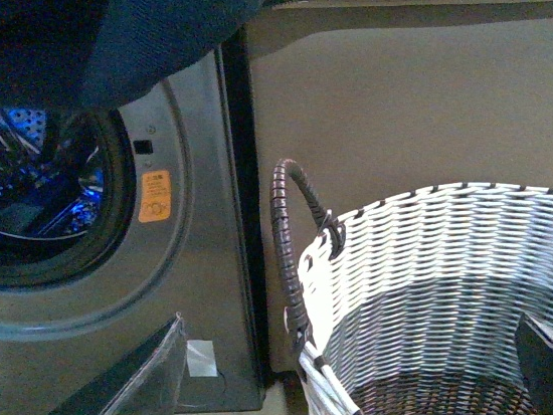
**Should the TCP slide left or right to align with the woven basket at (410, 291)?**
Right

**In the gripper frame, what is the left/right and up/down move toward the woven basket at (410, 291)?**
Right 0.106 m and down 0.213 m

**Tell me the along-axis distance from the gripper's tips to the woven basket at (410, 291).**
0.286 m

